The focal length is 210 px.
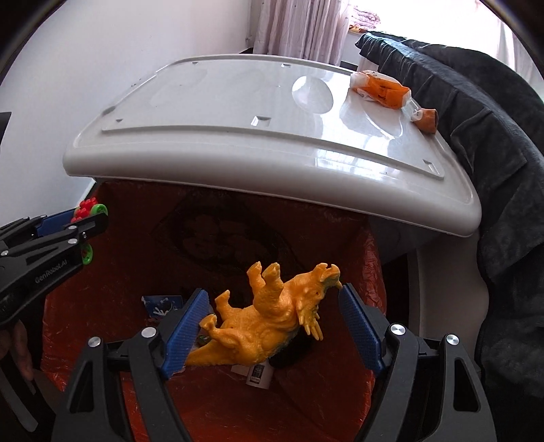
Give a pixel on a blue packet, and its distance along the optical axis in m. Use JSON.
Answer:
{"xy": [161, 304], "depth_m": 0.353}

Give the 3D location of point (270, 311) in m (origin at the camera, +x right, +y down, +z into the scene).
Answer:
(-0.002, 0.037, 0.098)

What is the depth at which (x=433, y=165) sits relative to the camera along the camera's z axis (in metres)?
0.213

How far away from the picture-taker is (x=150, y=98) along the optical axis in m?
0.248

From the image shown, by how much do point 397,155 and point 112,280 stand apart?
1.440 feet

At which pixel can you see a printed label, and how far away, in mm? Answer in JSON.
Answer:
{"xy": [256, 374], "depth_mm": 330}

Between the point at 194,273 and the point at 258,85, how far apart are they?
338 millimetres

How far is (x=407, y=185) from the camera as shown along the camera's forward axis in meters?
0.177

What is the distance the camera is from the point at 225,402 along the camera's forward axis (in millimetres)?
275

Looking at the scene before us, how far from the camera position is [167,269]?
0.344m

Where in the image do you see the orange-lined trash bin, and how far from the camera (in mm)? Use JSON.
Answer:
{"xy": [357, 272], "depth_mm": 199}

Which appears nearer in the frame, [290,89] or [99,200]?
[99,200]

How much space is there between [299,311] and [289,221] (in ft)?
0.452

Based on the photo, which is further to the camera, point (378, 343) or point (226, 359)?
point (226, 359)

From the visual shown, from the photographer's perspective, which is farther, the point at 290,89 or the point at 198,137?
the point at 290,89

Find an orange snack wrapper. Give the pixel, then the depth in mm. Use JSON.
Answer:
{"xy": [380, 90], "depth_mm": 277}

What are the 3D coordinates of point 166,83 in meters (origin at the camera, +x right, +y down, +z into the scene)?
(-0.208, -0.297, 0.284)

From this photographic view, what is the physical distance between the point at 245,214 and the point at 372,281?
15.0 cm

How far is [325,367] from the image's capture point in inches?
8.14

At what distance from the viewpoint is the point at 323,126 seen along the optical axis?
219mm

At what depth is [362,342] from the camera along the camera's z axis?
2.95 inches
